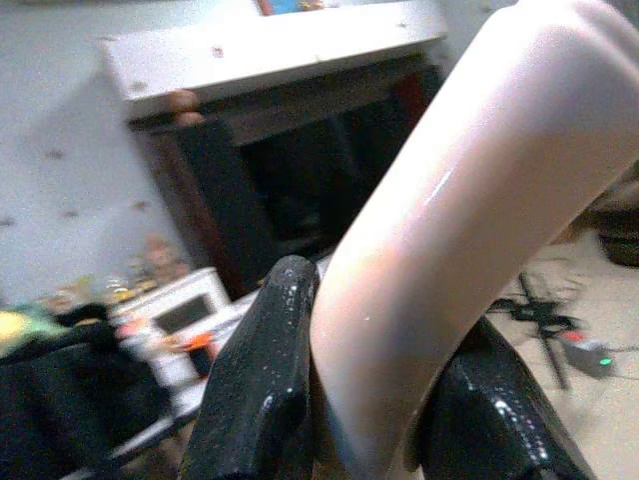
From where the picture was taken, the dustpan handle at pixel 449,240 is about 59 mm away.
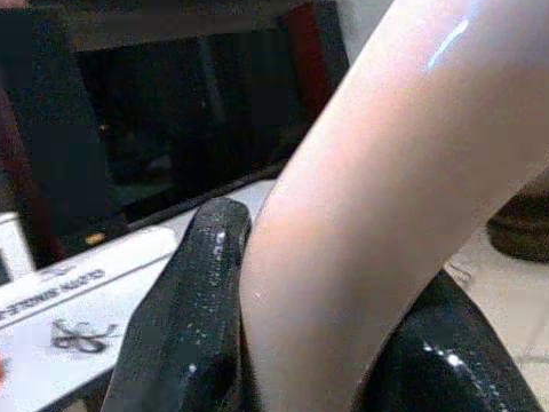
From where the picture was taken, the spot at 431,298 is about 68 mm away.
